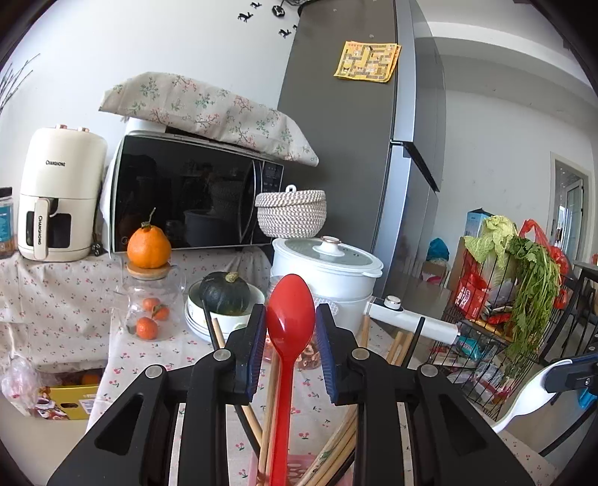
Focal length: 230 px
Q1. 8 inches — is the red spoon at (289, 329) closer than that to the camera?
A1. yes

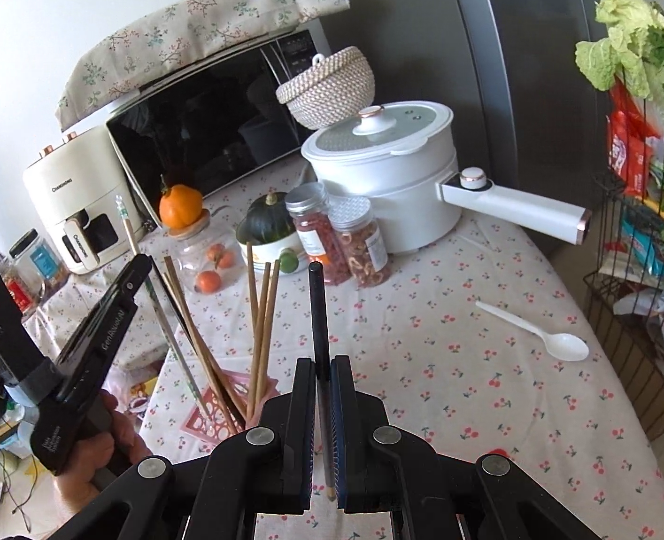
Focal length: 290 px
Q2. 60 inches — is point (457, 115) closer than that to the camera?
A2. yes

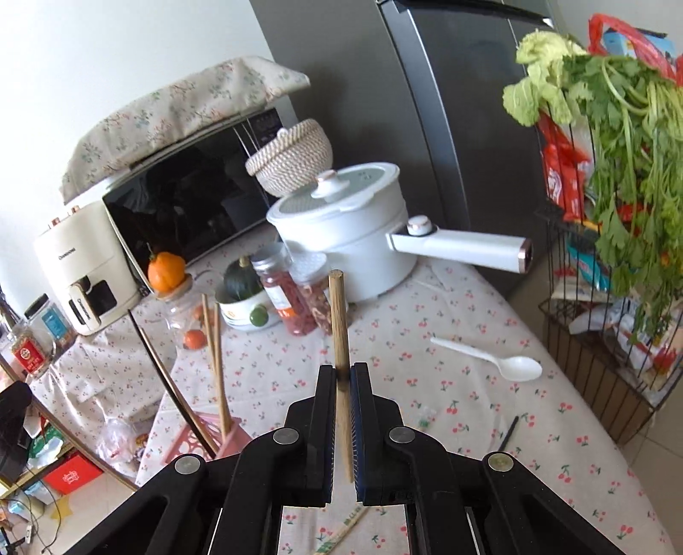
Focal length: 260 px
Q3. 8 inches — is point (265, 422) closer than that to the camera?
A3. no

